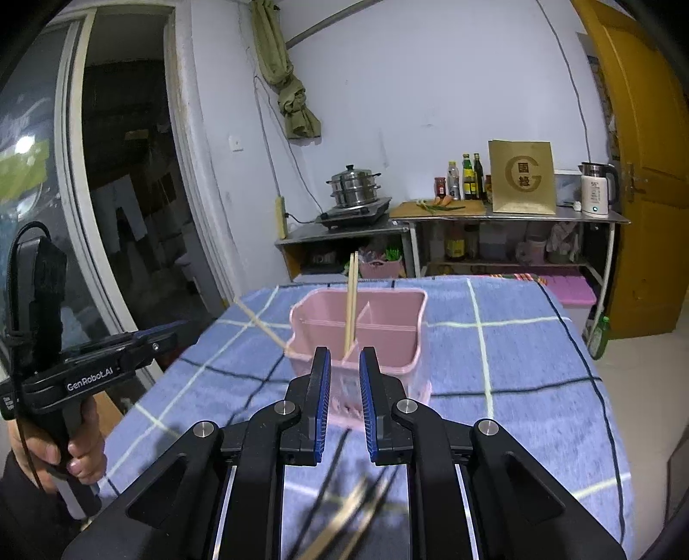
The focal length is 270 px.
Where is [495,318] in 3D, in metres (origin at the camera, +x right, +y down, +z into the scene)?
(0.270, 0.051, 0.408)

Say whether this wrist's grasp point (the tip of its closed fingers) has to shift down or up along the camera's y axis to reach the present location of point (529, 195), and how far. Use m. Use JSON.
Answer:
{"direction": "up", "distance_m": 0.424}

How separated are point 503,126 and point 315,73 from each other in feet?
4.013

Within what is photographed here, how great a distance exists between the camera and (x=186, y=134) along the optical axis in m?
0.963

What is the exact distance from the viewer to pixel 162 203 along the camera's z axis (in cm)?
249.2

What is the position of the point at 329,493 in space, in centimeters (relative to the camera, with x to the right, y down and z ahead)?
(-1.3, 21.2, 21.6)

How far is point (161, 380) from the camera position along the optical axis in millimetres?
443

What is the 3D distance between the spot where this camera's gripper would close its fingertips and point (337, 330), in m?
0.164

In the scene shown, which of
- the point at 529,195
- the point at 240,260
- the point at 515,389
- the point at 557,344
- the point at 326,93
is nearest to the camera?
the point at 515,389

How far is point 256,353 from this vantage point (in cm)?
47.5

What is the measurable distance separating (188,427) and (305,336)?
25.1 cm

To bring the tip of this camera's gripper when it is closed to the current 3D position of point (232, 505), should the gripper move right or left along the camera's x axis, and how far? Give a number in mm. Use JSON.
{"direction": "left", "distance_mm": 26}

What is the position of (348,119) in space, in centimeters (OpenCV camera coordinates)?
(3.7, -107.3, 142.6)

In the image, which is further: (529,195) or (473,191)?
(473,191)

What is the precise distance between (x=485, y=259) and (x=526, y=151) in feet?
2.279

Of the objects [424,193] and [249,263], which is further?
[424,193]

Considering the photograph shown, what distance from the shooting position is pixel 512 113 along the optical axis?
100.1 cm

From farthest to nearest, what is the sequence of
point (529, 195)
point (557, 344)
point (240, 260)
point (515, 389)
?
point (240, 260), point (529, 195), point (557, 344), point (515, 389)

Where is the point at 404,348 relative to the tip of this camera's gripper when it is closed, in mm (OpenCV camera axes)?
(63, 24, 134)

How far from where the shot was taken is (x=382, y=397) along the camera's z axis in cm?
8.3

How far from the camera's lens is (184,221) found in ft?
8.578

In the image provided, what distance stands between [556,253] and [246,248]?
1.679 m

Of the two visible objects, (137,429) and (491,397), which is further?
(137,429)

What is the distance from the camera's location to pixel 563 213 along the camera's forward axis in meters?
0.825

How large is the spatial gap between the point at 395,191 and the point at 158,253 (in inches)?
114.49

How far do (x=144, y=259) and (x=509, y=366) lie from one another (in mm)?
3501

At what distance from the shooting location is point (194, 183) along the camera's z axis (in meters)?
1.082
